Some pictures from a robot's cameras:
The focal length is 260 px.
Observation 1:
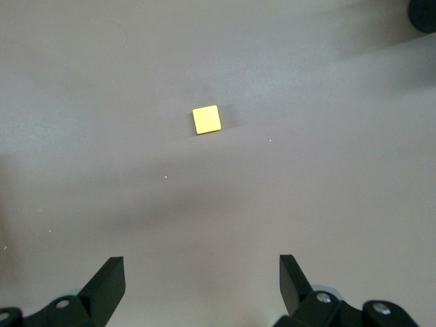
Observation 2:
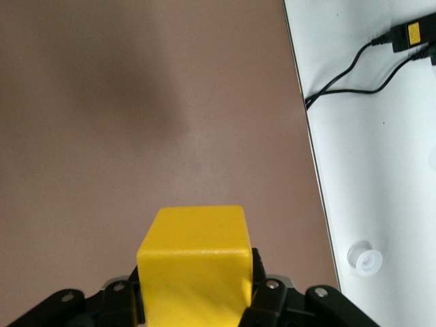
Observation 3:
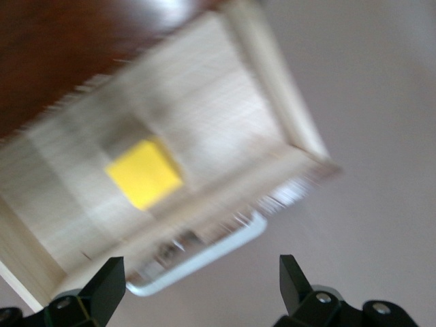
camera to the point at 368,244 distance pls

about 44.7 cm

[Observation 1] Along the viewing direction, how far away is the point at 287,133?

about 57.9 cm

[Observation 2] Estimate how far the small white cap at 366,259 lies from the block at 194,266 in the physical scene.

about 52.3 cm

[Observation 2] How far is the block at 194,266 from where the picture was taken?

about 11.4 cm

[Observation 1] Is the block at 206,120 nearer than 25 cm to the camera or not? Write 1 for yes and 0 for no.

0

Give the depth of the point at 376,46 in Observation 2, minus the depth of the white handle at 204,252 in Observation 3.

17.5 cm

